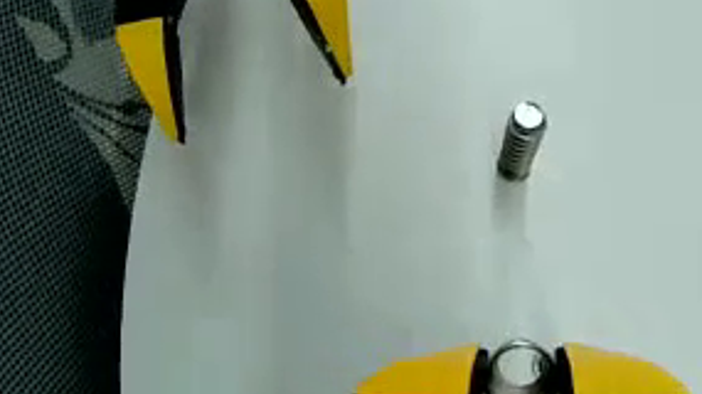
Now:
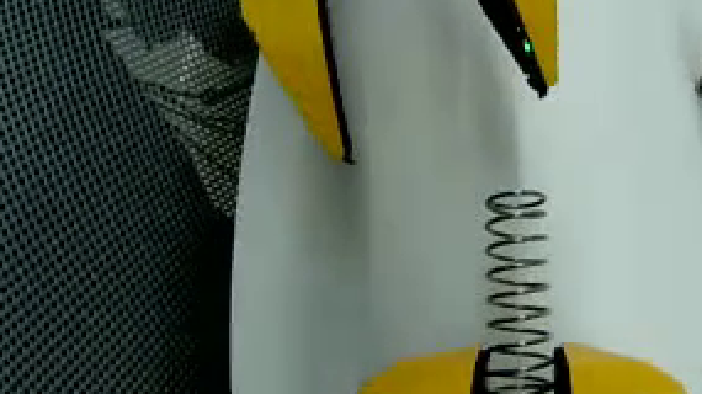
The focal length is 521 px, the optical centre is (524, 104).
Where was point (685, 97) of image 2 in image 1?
[486, 172]
